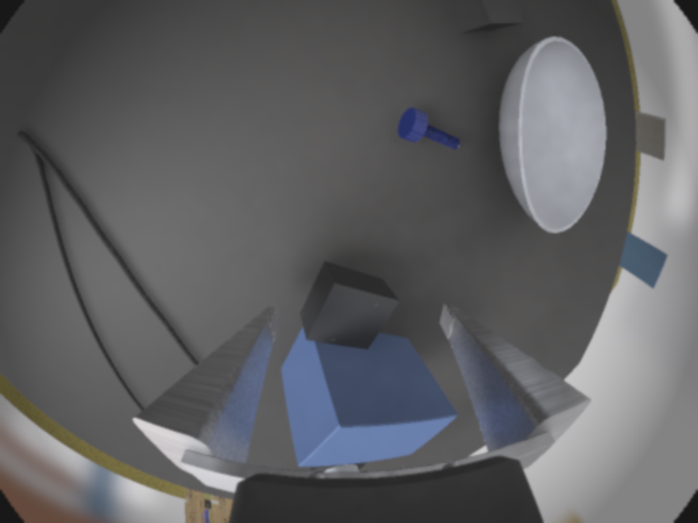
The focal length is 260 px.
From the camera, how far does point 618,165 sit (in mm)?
230

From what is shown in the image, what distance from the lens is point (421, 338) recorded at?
0.751 feet

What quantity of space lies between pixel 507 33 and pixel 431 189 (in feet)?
0.50

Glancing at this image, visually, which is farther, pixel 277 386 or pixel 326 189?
pixel 277 386

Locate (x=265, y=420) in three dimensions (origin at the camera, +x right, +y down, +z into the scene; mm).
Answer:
(-88, 167, 227)

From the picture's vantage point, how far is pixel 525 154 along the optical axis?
0.17 metres

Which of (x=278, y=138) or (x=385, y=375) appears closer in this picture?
(x=278, y=138)

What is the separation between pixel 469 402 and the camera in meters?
0.36

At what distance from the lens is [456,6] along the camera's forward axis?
0.10 m

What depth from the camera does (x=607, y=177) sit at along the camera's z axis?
0.751 feet

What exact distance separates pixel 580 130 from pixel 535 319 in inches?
10.37

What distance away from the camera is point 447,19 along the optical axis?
10.6cm

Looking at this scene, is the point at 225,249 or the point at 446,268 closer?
the point at 225,249

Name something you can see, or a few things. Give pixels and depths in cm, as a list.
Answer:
- bowl (552,132): 16.2 cm
- block (346,307): 14.9 cm
- bolt (416,128): 12.1 cm

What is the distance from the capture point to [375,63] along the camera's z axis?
0.375ft

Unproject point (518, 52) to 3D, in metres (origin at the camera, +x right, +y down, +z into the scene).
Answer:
(0.134, -0.165, 0.125)

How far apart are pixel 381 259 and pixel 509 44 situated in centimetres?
20.1

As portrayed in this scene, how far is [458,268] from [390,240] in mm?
74
